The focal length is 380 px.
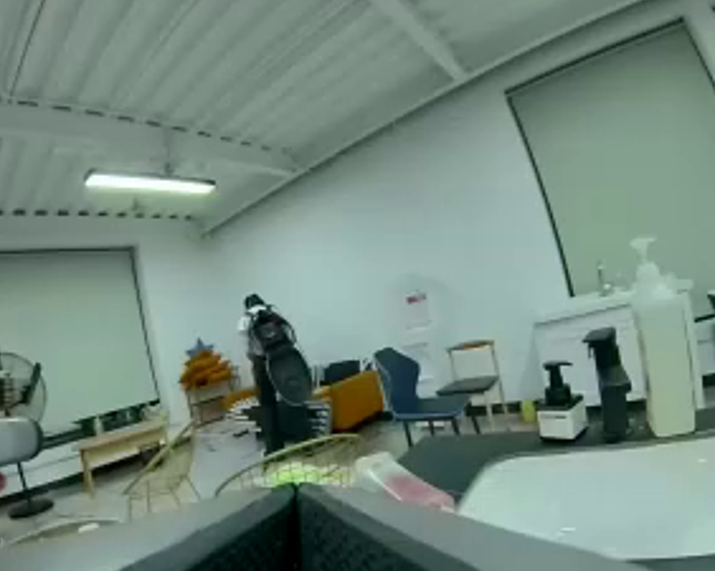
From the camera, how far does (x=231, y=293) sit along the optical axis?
4.804 meters

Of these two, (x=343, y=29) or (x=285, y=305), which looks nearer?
(x=343, y=29)

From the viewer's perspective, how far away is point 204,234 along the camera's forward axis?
16.531 ft

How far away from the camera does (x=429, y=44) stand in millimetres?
2492

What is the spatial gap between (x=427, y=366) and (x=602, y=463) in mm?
2718

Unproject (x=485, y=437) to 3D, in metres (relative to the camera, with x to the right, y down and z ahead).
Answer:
(0.278, 0.319, 0.774)

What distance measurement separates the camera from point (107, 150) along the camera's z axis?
98.63 inches

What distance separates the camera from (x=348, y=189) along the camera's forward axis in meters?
3.868

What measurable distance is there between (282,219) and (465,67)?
8.122 ft

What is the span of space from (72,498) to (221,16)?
4010mm

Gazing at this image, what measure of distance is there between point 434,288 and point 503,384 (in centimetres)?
100.9

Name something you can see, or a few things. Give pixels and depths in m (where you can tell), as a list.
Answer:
- sink (645, 491)
- bottle (406, 475): 0.555 m

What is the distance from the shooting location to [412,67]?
301.6 centimetres

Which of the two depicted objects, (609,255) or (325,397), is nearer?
(609,255)

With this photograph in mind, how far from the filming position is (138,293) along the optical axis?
4.301 metres

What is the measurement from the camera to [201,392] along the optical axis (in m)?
4.318

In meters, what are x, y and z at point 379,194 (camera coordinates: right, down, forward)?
(0.217, -0.884, 3.683)

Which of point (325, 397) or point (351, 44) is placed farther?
point (325, 397)
